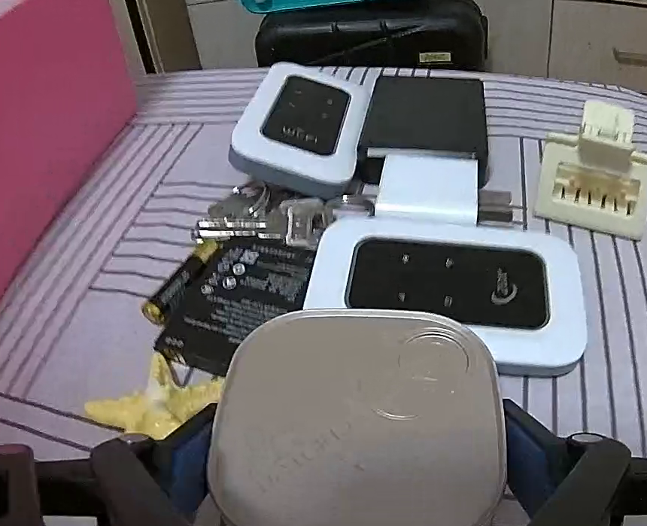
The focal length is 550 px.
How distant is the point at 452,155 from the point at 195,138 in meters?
0.150

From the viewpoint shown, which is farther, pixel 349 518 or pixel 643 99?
pixel 643 99

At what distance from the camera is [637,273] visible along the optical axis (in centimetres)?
20.4

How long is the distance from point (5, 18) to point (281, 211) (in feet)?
0.533

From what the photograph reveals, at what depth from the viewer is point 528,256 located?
7.72 inches

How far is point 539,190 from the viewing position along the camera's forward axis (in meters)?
0.227

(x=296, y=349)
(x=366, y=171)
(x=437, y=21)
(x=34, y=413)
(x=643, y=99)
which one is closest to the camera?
(x=296, y=349)

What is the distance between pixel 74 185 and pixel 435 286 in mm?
207

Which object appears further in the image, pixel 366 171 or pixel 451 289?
pixel 366 171

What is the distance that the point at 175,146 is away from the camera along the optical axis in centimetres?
30.9

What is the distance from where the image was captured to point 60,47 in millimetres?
257

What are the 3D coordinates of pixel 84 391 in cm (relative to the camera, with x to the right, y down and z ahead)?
(-9.0, 4.7, 19.4)

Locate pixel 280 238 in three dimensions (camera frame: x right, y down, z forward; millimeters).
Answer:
(-18, -10, 235)

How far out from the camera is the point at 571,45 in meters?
0.920

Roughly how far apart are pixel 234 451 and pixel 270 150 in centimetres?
14.5

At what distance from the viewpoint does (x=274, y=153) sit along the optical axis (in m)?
0.247

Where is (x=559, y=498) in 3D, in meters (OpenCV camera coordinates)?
(0.033, 0.033, 0.070)

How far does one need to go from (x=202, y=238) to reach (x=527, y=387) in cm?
14.6

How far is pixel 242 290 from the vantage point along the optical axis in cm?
21.1

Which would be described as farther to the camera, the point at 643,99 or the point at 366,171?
the point at 643,99

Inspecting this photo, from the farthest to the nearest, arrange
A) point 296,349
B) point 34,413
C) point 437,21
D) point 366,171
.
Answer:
1. point 437,21
2. point 366,171
3. point 34,413
4. point 296,349

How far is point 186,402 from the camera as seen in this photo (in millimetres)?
176

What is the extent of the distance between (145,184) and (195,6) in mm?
879
